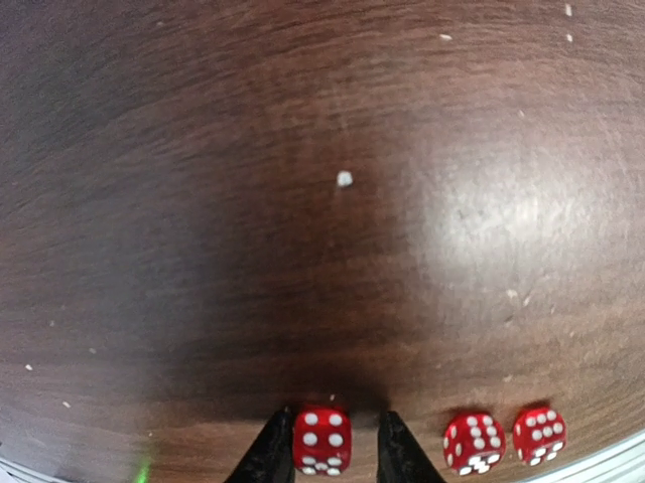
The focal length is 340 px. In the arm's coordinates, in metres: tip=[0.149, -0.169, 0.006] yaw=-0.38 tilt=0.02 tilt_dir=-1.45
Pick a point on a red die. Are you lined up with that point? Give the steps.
Red die: at (320, 428)
Where the gripper would land: (334, 427)
Offset right in the image ≈ -0.004 m
Offset up in the image ≈ 0.006 m
Image right, in the arm's axes = (cos(yaw), sin(yaw)) = (cos(-0.38), sin(-0.38)) = (0.929, -0.371)
Image up, in the arm's axes = (-sin(yaw), cos(yaw)) = (0.371, 0.929)
Move = offset right · image right + offset up · image up = -0.004 · (0.929, -0.371) + 0.006 · (0.371, 0.929) = (-0.001, 0.007) m
New position = tip + move = (0.149, -0.169) + (-0.001, 0.007) = (0.148, -0.162) m
Distance to move = √((-0.001)² + 0.007²) = 0.007 m
Lined up (within 0.02 m)? 0.007 < 0.02, so yes
